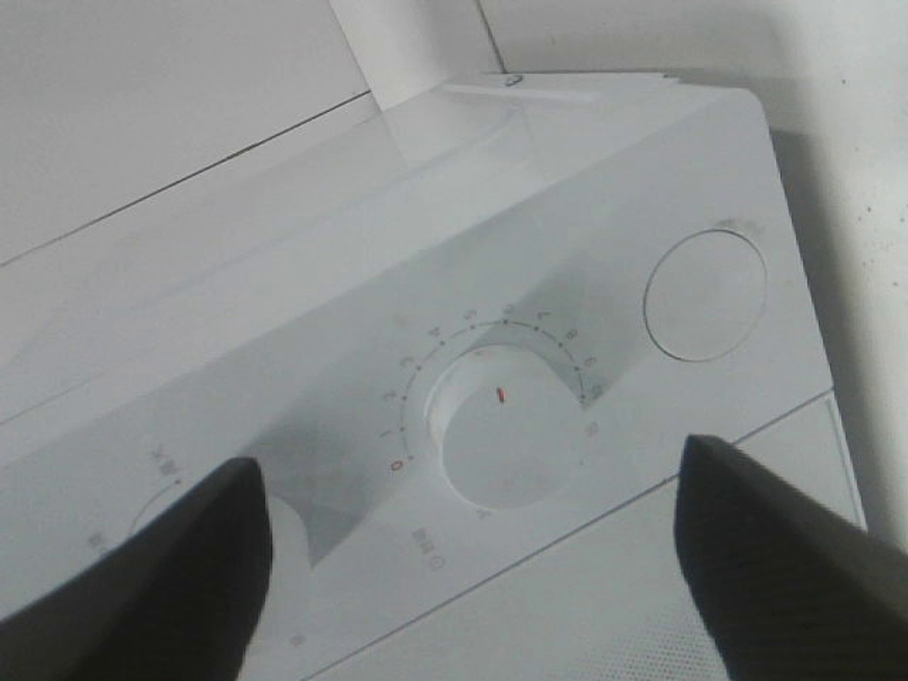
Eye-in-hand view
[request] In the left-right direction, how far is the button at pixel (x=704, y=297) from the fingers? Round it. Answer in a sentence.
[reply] Centering the tool tip on the button at pixel (x=704, y=297) calls for a sideways translation of 7 centimeters to the right.
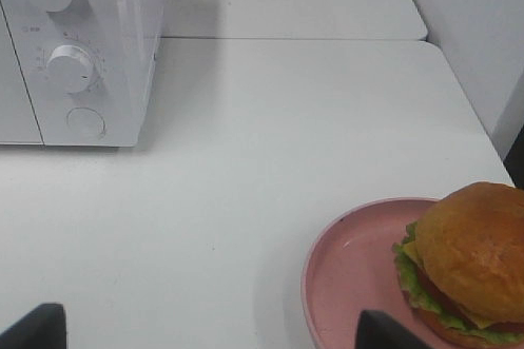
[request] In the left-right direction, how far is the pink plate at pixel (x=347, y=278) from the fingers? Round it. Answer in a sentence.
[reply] Centering the tool tip on the pink plate at pixel (x=347, y=278) calls for a sideways translation of 11 centimeters to the right.
